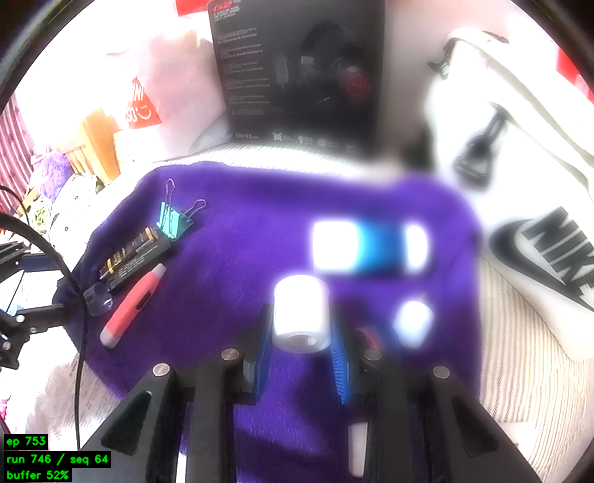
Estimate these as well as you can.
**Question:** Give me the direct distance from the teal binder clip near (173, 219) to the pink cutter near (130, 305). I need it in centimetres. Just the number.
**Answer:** 8.8

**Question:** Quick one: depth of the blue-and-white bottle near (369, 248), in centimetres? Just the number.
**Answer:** 13.6

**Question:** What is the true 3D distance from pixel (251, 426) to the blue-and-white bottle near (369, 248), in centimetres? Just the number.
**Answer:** 13.0

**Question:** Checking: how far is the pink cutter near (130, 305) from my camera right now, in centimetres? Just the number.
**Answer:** 14.1

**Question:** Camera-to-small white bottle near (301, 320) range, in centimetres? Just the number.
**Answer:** 10.1

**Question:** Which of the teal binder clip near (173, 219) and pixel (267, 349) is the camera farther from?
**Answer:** teal binder clip near (173, 219)

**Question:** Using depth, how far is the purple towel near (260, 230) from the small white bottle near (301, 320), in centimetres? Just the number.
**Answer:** 10.9

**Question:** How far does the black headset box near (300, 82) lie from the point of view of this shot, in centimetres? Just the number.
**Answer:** 20.5

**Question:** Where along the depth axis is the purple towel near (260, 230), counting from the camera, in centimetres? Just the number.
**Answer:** 19.2

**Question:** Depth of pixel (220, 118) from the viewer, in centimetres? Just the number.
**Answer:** 28.5

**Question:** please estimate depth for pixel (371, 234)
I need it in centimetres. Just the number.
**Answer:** 13.8

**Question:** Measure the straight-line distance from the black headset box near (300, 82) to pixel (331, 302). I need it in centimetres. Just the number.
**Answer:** 23.3

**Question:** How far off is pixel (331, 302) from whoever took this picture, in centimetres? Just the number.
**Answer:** 14.9

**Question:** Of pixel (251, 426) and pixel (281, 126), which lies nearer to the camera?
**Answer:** pixel (251, 426)

